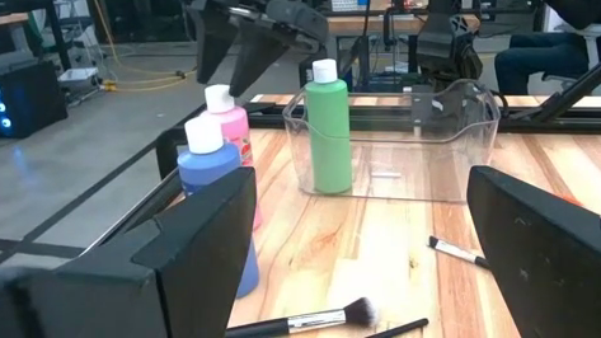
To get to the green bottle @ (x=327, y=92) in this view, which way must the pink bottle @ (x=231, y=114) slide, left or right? Right.
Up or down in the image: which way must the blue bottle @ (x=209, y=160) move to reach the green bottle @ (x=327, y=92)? Up.
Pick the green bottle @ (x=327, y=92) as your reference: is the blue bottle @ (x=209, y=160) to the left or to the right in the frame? Left.
